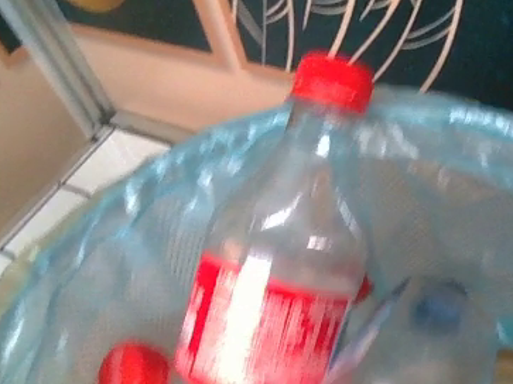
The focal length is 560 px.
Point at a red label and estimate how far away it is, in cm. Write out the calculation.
Position in the image: (259, 335)
Endpoints: (188, 311), (329, 358)
Span in pixels = √((329 − 188)² + (358 − 311)²) = 149 px
Actual span ≈ 5.4 cm
Distance from the camera = focal length × actual span ÷ span in pixels = 560 × 5.4 ÷ 149 = 20.3 cm
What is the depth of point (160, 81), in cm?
64.5
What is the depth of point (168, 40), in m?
0.579
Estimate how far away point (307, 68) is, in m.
0.204
